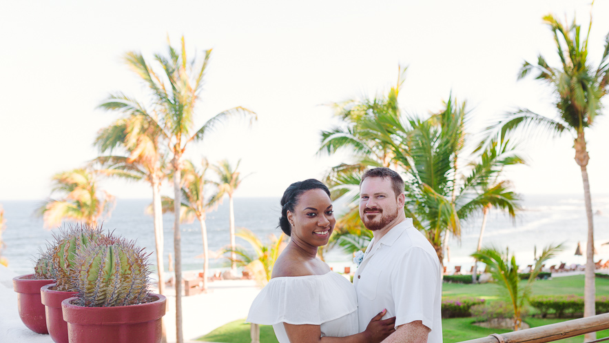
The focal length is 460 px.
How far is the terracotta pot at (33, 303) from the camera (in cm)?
173.9
